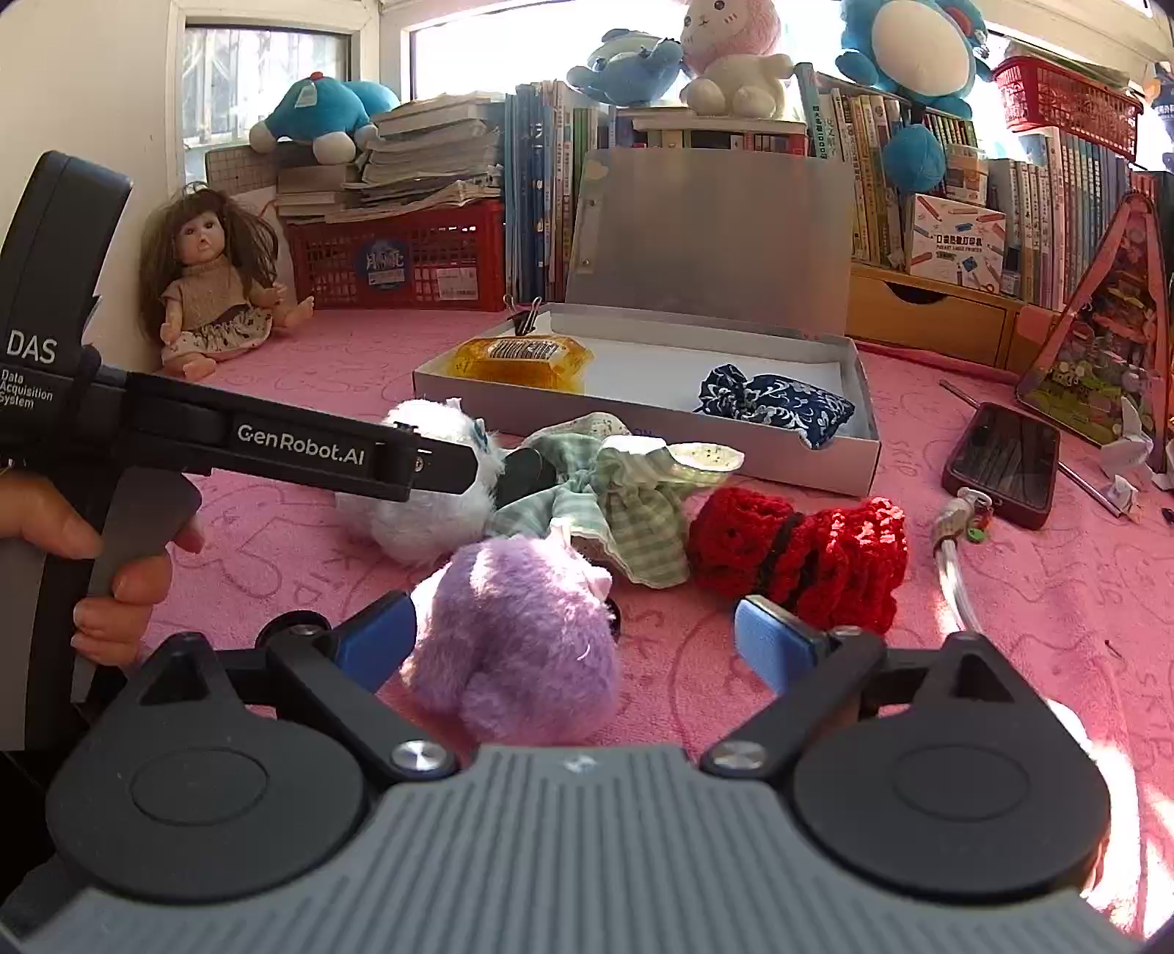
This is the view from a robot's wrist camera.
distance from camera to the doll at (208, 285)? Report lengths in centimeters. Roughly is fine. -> 53cm
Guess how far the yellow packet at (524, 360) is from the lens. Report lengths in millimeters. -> 342mm
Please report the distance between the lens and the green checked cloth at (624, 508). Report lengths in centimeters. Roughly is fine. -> 22cm
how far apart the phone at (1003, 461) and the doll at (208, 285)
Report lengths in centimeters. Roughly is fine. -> 81cm
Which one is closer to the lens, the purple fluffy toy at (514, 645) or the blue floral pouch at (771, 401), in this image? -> the purple fluffy toy
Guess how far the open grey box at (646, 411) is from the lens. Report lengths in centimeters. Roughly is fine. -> 30cm
